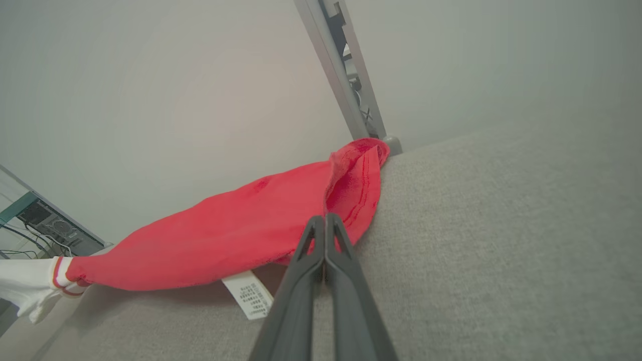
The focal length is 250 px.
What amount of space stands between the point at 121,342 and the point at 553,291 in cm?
32.9

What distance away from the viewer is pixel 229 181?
2.214 ft

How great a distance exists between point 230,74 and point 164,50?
13.7 cm

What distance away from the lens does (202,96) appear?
21.00 inches

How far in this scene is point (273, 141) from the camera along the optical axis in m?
0.58

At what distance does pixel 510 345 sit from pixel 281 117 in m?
0.54

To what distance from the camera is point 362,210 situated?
0.681ft

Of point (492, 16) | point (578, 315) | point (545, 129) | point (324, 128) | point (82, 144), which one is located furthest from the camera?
point (82, 144)

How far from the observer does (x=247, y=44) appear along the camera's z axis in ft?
1.51

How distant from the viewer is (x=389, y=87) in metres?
0.49

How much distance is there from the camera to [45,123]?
607 millimetres

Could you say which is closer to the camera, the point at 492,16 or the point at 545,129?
the point at 545,129

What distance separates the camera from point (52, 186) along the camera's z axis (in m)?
0.75

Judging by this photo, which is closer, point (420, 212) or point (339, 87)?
point (420, 212)

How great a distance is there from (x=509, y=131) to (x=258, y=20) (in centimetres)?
44.2

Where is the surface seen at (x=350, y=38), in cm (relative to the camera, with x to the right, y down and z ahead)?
(5.5, -29.6, 44.4)

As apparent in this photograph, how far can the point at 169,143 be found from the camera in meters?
0.62

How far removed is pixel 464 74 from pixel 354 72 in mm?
203

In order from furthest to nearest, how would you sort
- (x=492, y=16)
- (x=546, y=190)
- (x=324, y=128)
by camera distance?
(x=324, y=128), (x=492, y=16), (x=546, y=190)

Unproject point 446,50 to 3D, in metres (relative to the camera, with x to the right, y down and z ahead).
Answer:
(0.225, -0.270, 0.433)

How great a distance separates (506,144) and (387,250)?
0.14m

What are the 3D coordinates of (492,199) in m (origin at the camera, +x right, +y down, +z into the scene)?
(0.115, -0.002, 0.164)
